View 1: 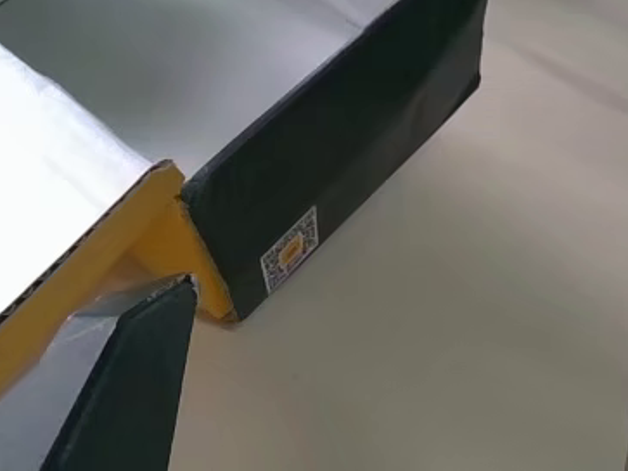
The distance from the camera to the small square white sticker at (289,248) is 0.20 m.
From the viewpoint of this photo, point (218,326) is 0.20 m away.
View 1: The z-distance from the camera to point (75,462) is 0.06 m.
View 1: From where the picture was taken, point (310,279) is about 0.21 m away.
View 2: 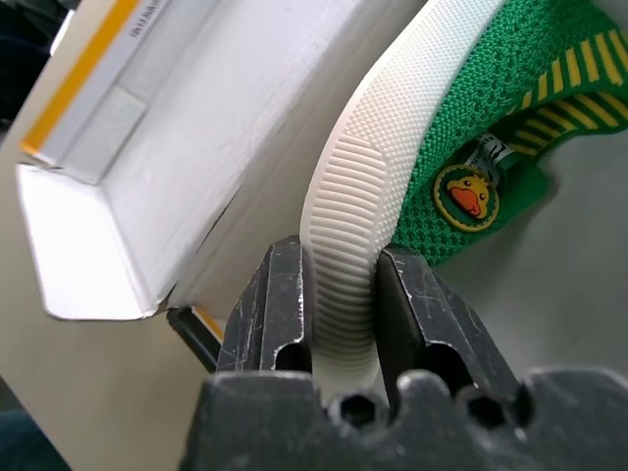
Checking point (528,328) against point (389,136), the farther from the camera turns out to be point (528,328).
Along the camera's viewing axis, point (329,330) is 0.09 m out.
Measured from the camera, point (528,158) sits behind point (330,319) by 0.05 m.
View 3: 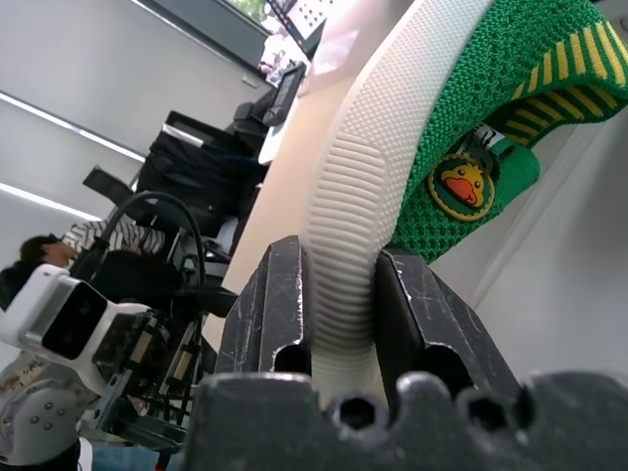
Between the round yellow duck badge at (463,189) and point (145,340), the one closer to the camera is the round yellow duck badge at (463,189).
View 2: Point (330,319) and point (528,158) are 0.10 m apart.
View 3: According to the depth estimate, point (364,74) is 0.10 m from the camera.
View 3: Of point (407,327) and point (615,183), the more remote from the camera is point (615,183).
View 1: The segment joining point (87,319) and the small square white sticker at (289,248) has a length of 0.12 m.
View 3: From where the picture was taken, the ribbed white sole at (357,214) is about 0.08 m away.
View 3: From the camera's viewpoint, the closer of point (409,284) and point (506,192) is point (409,284).
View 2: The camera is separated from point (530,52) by 0.11 m.
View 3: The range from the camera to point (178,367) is 0.24 m.
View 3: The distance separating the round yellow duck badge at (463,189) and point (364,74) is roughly 0.05 m.
